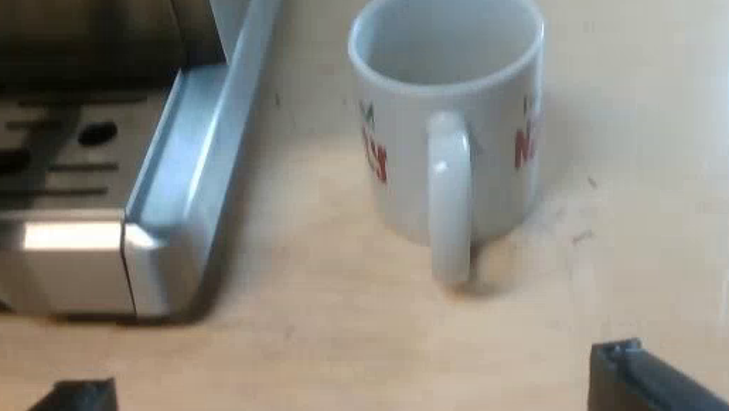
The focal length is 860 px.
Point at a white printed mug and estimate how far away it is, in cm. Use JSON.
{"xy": [412, 156], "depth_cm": 36.0}
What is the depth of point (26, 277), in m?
0.378
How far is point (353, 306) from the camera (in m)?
0.386
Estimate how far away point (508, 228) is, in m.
0.402
